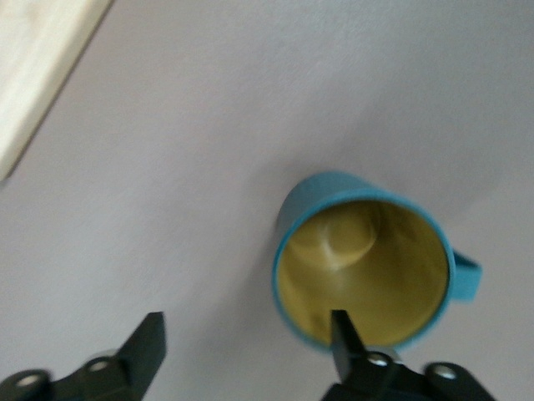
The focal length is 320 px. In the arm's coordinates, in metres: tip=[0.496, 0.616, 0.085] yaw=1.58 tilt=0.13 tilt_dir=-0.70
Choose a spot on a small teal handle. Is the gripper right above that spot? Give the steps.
Small teal handle: pixel (468, 276)
Where the gripper would land: (263, 254)
Gap right in the image ~ 0.118 m
Gap up in the image ~ 0.015 m (measured parallel to the ground, though from here the point appears below the landing spot)
Image right, in the arm's axes = (cos(yaw), sin(yaw)) = (cos(1.58), sin(1.58)) = (-0.009, 1.000)
Image up, in the arm's axes = (-sin(yaw), cos(yaw)) = (-1.000, -0.009)
Move = gap right * image right + gap up * image up = 0.118 * (-0.009, 1.000) + 0.015 * (-1.000, -0.009) = (-0.016, 0.118) m
New position = tip + move = (0.496, 0.616) + (-0.016, 0.118) = (0.480, 0.734) m
Distance to move = sqrt((-0.016)**2 + 0.118**2) = 0.119 m
Lined up (within 0.02 m)? 0.119 >= 0.02, so no
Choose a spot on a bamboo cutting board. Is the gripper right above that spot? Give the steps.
Bamboo cutting board: pixel (45, 33)
Where the gripper would land: (263, 254)
Gap right in the image ~ -0.133 m
Gap up in the image ~ 0.155 m
Image right, in the arm's axes = (cos(yaw), sin(yaw)) = (cos(1.58), sin(1.58)) = (-0.009, 1.000)
Image up, in the arm's axes = (-sin(yaw), cos(yaw)) = (-1.000, -0.009)
Move = gap right * image right + gap up * image up = -0.133 * (-0.009, 1.000) + 0.155 * (-1.000, -0.009) = (-0.154, -0.134) m
New position = tip + move = (0.496, 0.616) + (-0.154, -0.134) = (0.342, 0.482) m
Distance to move = sqrt((-0.154)**2 + (-0.134)**2) = 0.204 m
Lined up (within 0.02 m)? 0.204 >= 0.02, so no
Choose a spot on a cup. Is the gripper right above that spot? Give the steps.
Cup: pixel (360, 251)
Where the gripper would land: (263, 254)
Gap right in the image ~ 0.073 m
Gap up in the image ~ 0.005 m
Image right, in the arm's axes = (cos(yaw), sin(yaw)) = (cos(1.58), sin(1.58)) = (-0.009, 1.000)
Image up, in the arm's axes = (-sin(yaw), cos(yaw)) = (-1.000, -0.009)
Move = gap right * image right + gap up * image up = 0.073 * (-0.009, 1.000) + 0.005 * (-1.000, -0.009) = (-0.006, 0.073) m
New position = tip + move = (0.496, 0.616) + (-0.006, 0.073) = (0.490, 0.689) m
Distance to move = sqrt((-0.006)**2 + 0.073**2) = 0.073 m
Lined up (within 0.02 m)? 0.073 >= 0.02, so no
